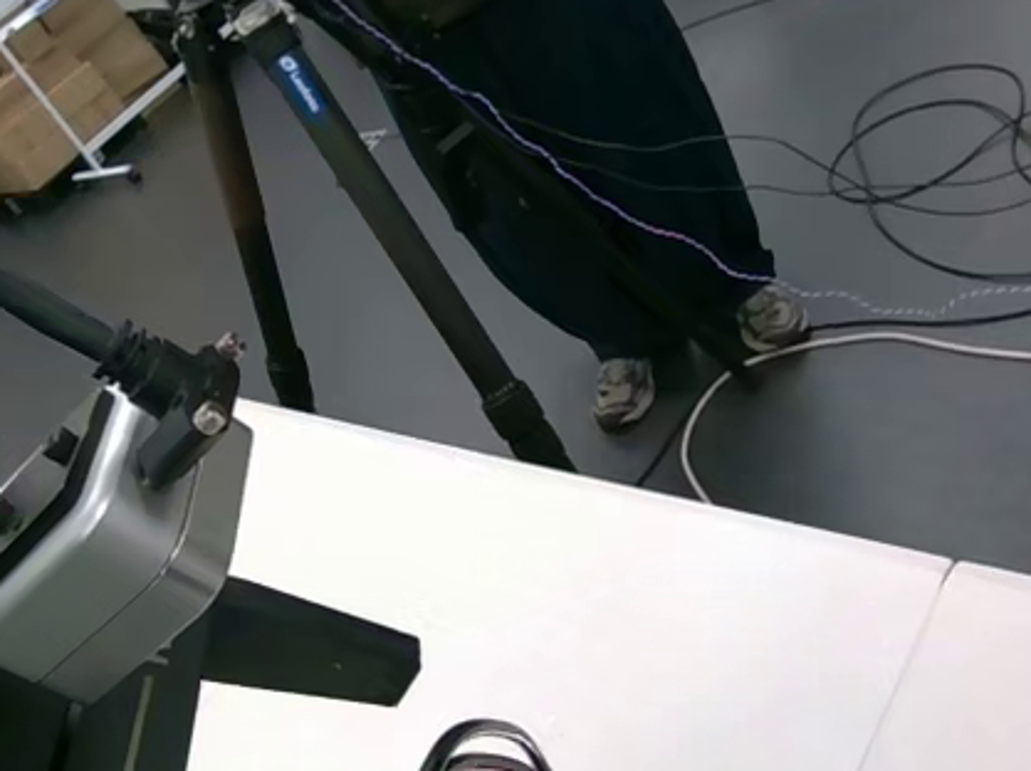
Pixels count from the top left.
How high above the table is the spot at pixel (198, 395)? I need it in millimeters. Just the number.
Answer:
365
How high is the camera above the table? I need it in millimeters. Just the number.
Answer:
427
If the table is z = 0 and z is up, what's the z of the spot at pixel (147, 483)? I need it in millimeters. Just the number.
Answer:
358
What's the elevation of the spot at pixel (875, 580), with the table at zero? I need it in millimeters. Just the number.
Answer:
0
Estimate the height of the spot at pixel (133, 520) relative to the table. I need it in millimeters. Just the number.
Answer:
357
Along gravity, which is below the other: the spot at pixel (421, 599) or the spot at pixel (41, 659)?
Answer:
spot at pixel (421, 599)
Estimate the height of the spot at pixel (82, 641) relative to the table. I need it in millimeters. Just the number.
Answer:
342
